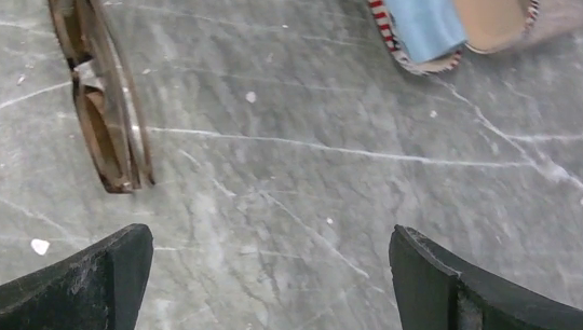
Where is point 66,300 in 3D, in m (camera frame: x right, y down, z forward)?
(-0.045, 0.027, 0.092)

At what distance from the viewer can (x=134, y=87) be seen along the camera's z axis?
0.30 metres

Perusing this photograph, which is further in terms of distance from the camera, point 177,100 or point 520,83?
point 520,83

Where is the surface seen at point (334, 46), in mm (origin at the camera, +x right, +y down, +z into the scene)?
(29, -82, 328)

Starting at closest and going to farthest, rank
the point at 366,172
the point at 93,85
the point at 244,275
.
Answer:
the point at 93,85 → the point at 244,275 → the point at 366,172

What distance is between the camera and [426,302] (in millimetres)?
109

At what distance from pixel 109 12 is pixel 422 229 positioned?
10.02 inches

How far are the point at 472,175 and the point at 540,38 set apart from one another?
4.08 inches

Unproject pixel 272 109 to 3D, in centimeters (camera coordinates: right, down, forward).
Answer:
(-1.3, -3.7, 31.6)

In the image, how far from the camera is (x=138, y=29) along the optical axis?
30.3cm

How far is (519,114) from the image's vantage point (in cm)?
35.3

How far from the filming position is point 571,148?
1.180 ft

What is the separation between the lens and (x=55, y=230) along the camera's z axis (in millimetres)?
282

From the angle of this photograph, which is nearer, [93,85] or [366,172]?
[93,85]

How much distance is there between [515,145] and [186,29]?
25.1 cm

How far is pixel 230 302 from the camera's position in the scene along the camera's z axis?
0.30m

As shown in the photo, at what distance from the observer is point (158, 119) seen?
30.0 centimetres

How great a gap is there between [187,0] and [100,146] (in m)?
0.12

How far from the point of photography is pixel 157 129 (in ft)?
0.98

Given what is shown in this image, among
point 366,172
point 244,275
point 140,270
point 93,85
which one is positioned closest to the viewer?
point 140,270

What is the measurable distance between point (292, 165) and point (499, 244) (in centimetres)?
16.4

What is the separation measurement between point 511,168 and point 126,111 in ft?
0.90

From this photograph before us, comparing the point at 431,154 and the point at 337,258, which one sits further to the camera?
the point at 431,154
